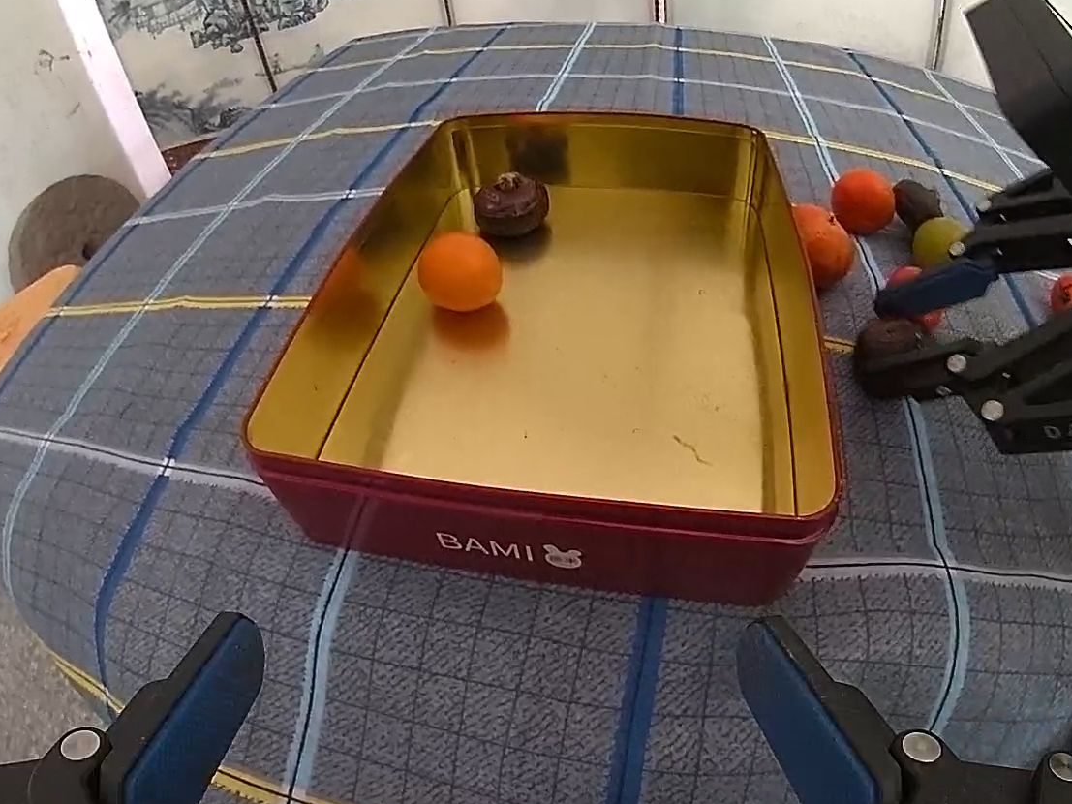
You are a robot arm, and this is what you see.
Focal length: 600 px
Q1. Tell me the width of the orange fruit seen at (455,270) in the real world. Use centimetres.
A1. Side to side, the width of the orange fruit seen at (455,270) is about 3.6cm.

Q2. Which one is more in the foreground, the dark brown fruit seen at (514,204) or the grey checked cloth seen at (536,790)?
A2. The dark brown fruit seen at (514,204) and the grey checked cloth seen at (536,790) differ in depth, and the closer of them is the grey checked cloth.

